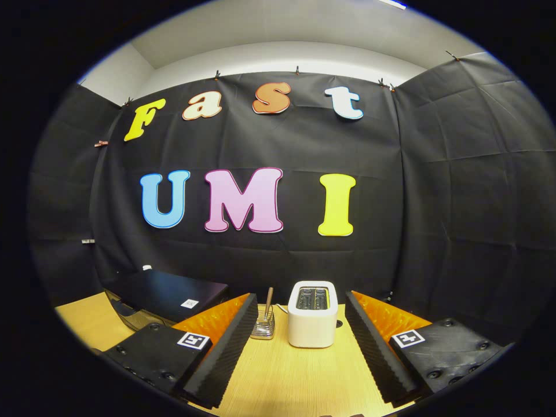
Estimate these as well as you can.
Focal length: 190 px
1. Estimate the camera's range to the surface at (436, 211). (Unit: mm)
641 mm
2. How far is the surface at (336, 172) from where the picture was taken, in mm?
838 mm
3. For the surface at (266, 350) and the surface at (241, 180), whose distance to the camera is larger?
the surface at (241, 180)
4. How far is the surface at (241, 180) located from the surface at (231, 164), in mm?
105 mm
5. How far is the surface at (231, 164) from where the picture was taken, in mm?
848 mm
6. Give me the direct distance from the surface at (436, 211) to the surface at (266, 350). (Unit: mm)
910 mm
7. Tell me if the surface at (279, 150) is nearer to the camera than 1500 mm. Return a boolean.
true
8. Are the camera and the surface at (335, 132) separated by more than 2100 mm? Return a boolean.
false
